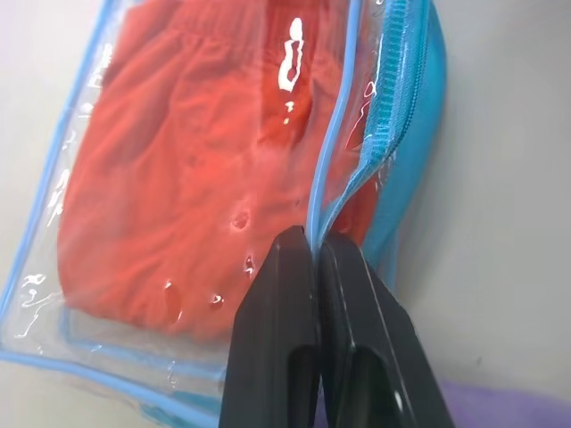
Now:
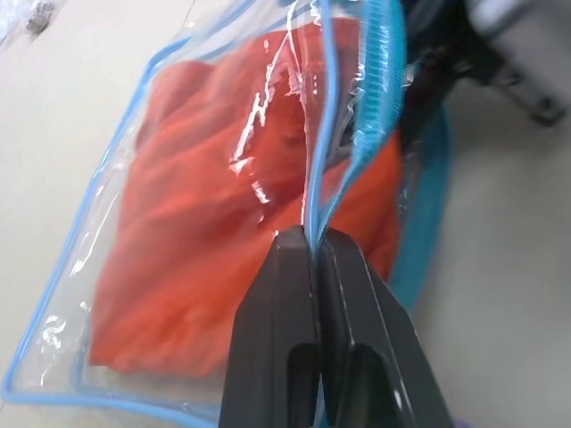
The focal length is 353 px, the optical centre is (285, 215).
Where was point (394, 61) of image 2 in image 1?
moved
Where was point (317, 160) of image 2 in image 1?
moved
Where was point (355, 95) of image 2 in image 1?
moved
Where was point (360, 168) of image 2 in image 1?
moved
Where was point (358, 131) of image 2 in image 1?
moved
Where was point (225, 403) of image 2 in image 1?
on the gripper
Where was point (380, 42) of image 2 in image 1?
moved
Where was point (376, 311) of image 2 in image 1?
on the gripper
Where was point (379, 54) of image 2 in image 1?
moved
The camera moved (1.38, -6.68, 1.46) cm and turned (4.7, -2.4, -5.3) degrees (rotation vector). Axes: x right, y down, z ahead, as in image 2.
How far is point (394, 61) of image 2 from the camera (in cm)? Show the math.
Match in image 1: it moved, so can't triangulate
Depth ≈ 9.3 cm
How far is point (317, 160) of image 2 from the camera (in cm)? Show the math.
Match in image 1: it moved, so can't triangulate
Depth ≈ 9.2 cm
